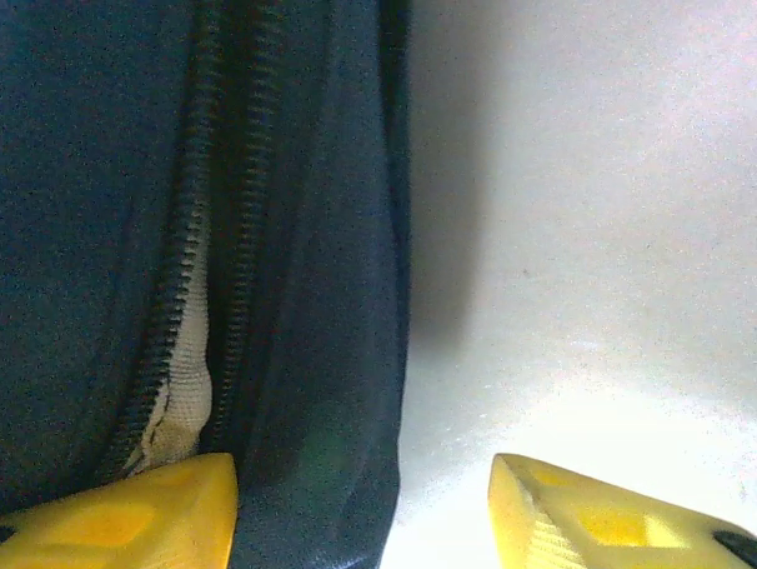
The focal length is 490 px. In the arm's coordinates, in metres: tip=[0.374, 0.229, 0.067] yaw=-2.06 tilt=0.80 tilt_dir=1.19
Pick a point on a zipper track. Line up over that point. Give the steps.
Zipper track: pixel (194, 225)
Spot straight below the gripper: (508, 359)
Offset right in the image: about -0.024 m
Offset up in the image: about 0.047 m
Image right, in the arm's axes = (cos(yaw), sin(yaw)) = (cos(-2.06), sin(-2.06)) = (-0.470, -0.883)
Image up, in the arm's axes = (-sin(yaw), cos(yaw)) = (0.883, -0.470)
Move = offset right * image right + offset up * image up = -0.024 * (-0.470, -0.883) + 0.047 * (0.883, -0.470) = (0.053, -0.001) m
Target = tip + move = (0.374, 0.229) + (0.053, -0.001) = (0.427, 0.228) m
Distance to move = sqrt(0.053^2 + (-0.001)^2) = 0.053 m
Lined up before moving (within 0.02 m)? 0.053 >= 0.02, so no
